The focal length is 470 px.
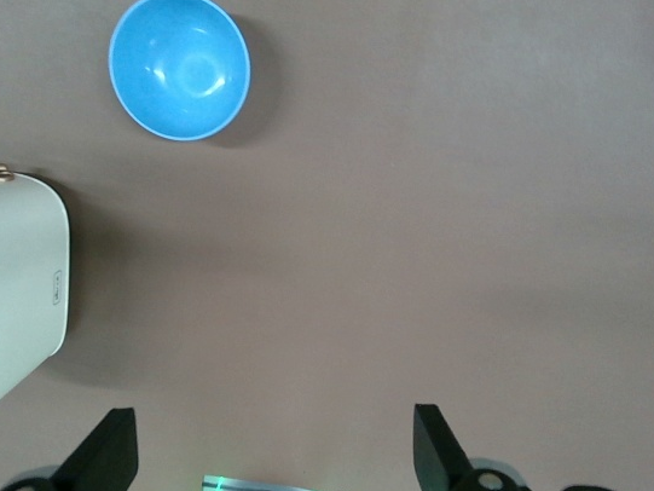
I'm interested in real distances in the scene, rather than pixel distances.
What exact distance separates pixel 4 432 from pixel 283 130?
562 millimetres

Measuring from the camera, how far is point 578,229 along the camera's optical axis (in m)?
0.536

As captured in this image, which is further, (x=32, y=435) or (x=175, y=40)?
(x=32, y=435)

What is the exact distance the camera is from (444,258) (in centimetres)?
54.6

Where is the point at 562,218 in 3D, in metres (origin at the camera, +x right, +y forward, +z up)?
(0.263, 0.532, 0.031)

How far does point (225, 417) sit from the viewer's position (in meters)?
0.614

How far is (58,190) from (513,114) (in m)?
0.511

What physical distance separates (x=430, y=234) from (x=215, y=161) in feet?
0.836

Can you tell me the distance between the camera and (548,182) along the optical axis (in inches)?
20.46

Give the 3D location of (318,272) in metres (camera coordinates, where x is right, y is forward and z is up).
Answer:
(-0.010, 0.552, -0.032)

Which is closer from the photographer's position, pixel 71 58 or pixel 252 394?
pixel 71 58

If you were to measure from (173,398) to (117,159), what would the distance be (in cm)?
31.3

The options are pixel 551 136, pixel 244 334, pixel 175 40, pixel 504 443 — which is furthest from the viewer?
pixel 504 443

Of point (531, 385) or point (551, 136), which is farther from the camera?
point (531, 385)

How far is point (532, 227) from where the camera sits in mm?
535

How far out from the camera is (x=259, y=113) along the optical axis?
49.7 centimetres

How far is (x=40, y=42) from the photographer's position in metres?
0.474

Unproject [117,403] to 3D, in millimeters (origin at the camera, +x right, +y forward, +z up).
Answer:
(-276, 608, -208)

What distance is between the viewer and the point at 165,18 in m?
0.439

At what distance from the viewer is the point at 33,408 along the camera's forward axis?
61.1cm

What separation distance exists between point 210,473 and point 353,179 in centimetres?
44.8

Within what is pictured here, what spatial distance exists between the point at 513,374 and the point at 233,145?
43.6 cm

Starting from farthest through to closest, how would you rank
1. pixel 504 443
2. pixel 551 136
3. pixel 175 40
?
pixel 504 443 > pixel 551 136 > pixel 175 40
